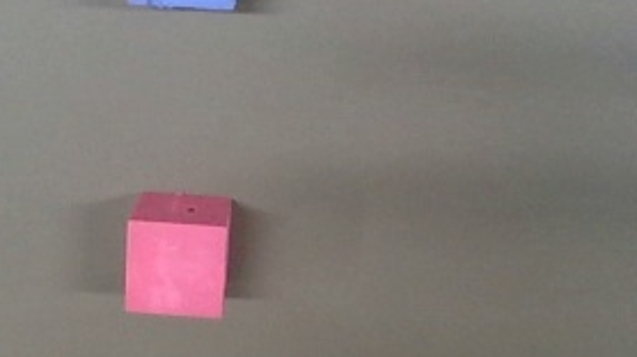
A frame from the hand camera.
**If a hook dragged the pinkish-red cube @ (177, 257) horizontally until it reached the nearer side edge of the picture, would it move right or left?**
Left

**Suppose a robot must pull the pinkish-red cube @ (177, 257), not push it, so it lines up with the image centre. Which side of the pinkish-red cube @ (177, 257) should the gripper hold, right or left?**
Right

